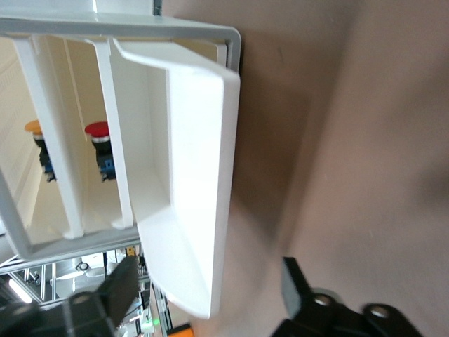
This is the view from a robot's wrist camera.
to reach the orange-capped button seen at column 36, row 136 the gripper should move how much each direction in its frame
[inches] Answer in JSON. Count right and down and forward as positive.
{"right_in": -8.9, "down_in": -3.6, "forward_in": 7.1}

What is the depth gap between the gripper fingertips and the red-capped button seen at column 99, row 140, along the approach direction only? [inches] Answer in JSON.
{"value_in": 7.6}

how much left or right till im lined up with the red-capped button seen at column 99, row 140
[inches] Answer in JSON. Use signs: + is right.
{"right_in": -6.1}

